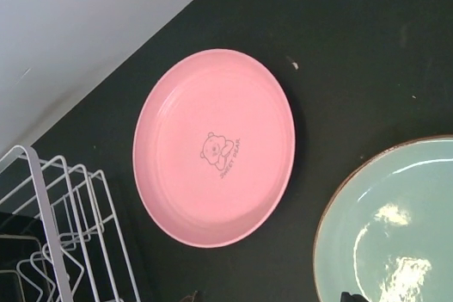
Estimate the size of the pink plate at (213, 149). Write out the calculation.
True span ≈ 19.7 cm
Edge pixels: (214, 50), (214, 246)
Span in the image = 246 - 50 = 196 px
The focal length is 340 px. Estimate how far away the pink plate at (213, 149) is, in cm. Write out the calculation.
Depth = focal length × true span / span in the image = 340 × 19.7 / 196 = 34.2 cm
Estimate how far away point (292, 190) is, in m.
0.325
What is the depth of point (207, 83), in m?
0.361
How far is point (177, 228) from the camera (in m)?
0.364
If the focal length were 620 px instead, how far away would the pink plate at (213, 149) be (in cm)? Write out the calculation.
Depth = focal length × true span / span in the image = 620 × 19.7 / 196 = 62.3 cm
